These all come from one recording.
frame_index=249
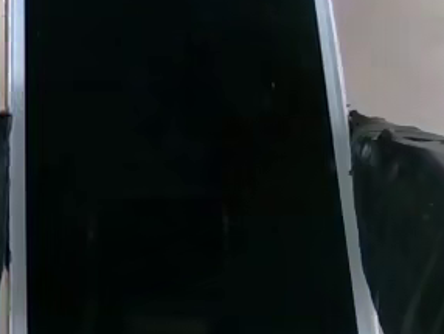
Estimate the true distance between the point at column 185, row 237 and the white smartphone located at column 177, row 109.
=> 0.020m or so.
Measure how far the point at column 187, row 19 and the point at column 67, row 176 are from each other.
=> Roughly 0.033m.
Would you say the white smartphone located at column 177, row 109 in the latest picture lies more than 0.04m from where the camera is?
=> Yes.
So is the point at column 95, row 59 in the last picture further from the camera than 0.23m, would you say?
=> No.
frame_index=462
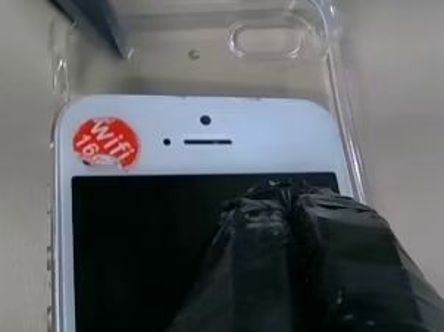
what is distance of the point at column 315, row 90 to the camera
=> About 0.123m.
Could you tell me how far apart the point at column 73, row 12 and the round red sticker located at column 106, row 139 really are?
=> About 0.023m apart.
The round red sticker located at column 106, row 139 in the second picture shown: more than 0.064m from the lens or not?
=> Yes.
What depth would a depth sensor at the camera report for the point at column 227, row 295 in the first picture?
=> 0.095m.
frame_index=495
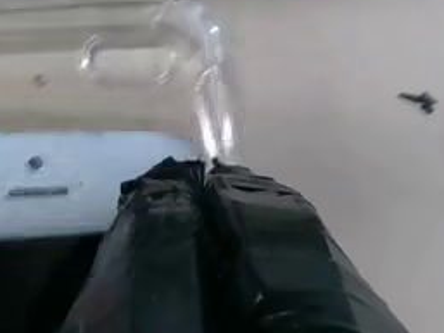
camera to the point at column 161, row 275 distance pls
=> Around 0.067m.
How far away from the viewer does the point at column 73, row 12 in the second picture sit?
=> Roughly 0.099m.
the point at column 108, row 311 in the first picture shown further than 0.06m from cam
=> Yes.
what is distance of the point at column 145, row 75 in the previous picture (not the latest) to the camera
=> 0.119m from the camera.
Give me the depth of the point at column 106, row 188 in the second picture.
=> That's 0.100m.
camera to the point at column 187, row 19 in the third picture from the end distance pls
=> I'd say 0.102m.
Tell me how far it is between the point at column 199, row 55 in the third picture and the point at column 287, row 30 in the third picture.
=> About 0.018m apart.
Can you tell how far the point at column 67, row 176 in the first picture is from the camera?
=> Maybe 0.095m.
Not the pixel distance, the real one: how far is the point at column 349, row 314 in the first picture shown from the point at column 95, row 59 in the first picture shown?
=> Estimated: 0.056m.
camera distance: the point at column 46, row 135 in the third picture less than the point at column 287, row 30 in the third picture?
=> Yes.
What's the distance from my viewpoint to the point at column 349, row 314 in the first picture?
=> 0.098m.
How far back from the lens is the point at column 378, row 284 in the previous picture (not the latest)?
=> Roughly 0.065m from the viewpoint.
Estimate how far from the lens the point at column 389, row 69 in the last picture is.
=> Roughly 0.128m.
